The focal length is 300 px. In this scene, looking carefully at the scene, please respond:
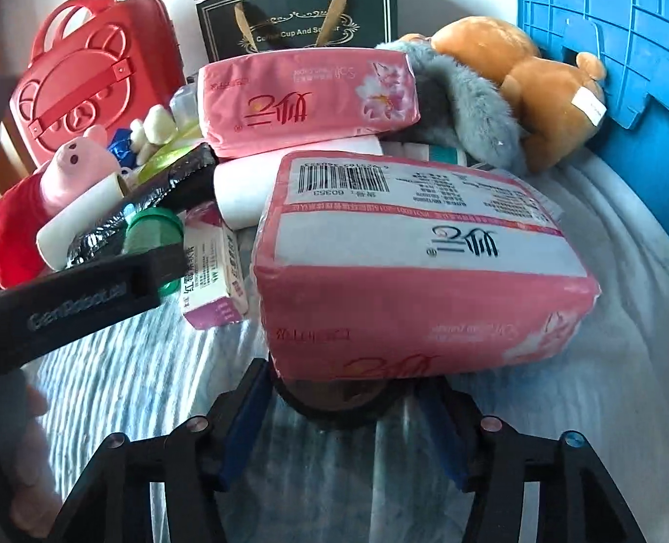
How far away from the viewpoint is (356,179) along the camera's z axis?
0.10 meters

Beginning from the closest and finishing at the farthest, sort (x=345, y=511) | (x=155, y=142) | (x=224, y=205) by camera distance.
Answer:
(x=345, y=511) → (x=224, y=205) → (x=155, y=142)

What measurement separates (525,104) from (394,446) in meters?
0.24

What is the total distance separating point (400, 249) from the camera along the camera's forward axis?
0.07 metres

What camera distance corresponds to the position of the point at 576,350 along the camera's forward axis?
11.4 centimetres

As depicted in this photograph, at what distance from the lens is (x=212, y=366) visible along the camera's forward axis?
0.13 m

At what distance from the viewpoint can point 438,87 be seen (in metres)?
0.16

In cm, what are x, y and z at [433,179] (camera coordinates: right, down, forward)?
(3.7, -3.5, 10.6)

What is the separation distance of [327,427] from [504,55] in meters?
0.29

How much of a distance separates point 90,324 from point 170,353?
0.244 feet

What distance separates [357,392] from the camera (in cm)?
10.0

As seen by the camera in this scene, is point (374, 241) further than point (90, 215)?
No

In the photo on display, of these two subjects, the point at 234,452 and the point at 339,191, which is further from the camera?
the point at 339,191

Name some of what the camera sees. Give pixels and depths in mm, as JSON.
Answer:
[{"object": "pink tissue pack", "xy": [414, 271], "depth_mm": 71}]

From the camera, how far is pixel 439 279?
2.78 inches

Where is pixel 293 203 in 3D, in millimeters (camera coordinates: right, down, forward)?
(-12, -20, 88)

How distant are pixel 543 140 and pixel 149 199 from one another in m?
0.28

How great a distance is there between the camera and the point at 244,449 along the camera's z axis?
0.244 ft
